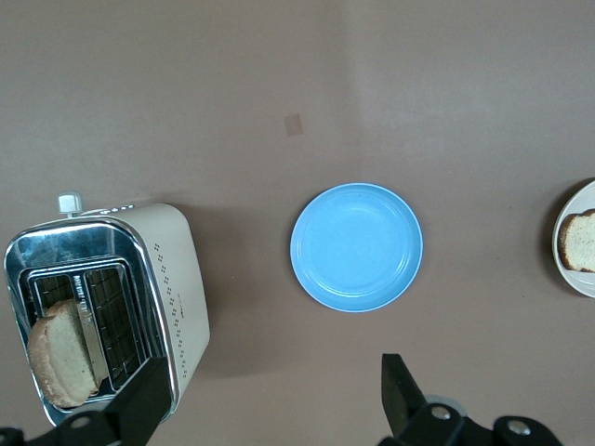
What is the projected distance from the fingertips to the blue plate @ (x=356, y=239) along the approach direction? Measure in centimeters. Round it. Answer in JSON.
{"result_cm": 39}
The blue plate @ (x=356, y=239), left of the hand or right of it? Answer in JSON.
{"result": "right"}
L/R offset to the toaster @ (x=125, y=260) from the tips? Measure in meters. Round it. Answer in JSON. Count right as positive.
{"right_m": -0.17}
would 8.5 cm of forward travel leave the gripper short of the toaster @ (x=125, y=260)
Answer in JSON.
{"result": true}
